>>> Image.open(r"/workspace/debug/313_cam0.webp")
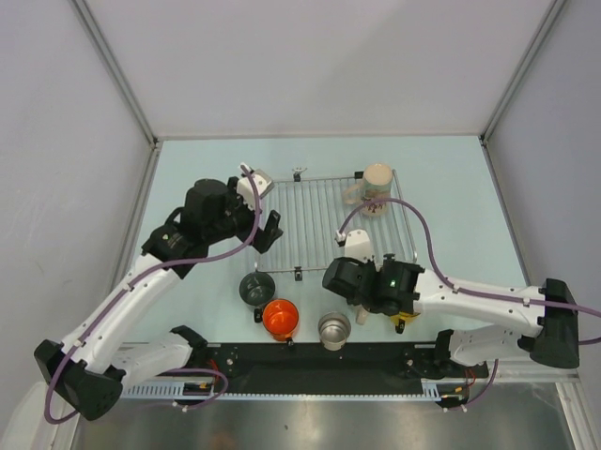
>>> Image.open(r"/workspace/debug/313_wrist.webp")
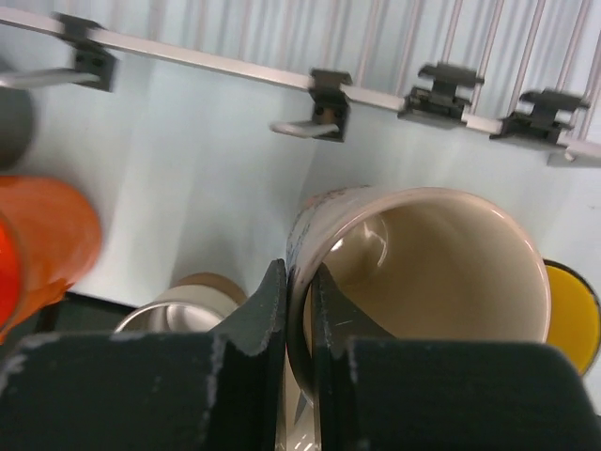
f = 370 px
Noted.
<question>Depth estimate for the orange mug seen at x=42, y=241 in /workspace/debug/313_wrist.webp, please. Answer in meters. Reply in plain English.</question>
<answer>The camera is 0.200 metres from the orange mug seen at x=42, y=241 in /workspace/debug/313_wrist.webp.</answer>
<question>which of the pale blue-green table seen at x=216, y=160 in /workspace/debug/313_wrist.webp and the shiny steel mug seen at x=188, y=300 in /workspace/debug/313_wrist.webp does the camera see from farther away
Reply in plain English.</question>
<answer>The pale blue-green table.</answer>
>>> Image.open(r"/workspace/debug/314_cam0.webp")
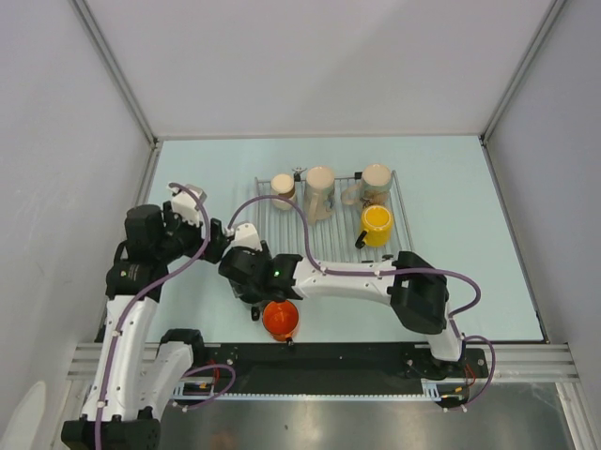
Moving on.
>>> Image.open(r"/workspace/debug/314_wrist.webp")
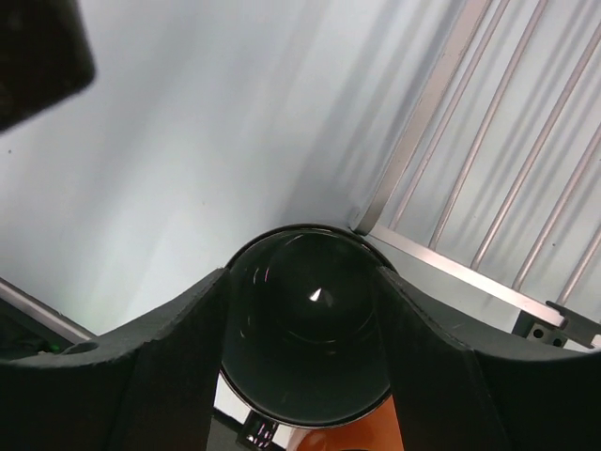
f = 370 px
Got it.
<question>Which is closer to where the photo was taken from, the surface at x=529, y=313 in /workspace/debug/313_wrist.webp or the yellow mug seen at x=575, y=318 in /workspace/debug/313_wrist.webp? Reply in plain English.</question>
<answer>Should be the surface at x=529, y=313 in /workspace/debug/313_wrist.webp.</answer>
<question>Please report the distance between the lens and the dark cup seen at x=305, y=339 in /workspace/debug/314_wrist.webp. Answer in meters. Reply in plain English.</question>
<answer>About 0.217 metres.</answer>
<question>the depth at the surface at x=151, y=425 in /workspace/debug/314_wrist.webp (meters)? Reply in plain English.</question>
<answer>Its depth is about 0.073 metres.</answer>
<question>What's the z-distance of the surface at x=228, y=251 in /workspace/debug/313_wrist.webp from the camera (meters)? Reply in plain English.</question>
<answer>Approximately 0.273 metres.</answer>
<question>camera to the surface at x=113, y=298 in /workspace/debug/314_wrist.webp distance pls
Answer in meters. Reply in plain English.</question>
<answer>Roughly 0.263 metres from the viewpoint.</answer>
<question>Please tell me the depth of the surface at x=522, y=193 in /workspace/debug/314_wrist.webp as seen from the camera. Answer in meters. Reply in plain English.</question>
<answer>Maybe 0.222 metres.</answer>
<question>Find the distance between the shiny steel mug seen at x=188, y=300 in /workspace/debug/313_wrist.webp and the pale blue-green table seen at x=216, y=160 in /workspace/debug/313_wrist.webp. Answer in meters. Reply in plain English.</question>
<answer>Straight line: 0.104 metres.</answer>
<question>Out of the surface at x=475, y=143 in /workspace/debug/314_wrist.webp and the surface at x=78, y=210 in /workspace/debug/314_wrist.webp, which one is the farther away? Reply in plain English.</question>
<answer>The surface at x=78, y=210 in /workspace/debug/314_wrist.webp is deeper.</answer>
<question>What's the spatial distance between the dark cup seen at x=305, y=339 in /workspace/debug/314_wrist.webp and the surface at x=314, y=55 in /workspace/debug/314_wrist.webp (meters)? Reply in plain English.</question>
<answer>Roughly 0.176 metres.</answer>
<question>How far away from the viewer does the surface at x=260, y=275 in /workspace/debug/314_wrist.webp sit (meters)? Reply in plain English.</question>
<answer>That's 0.211 metres.</answer>
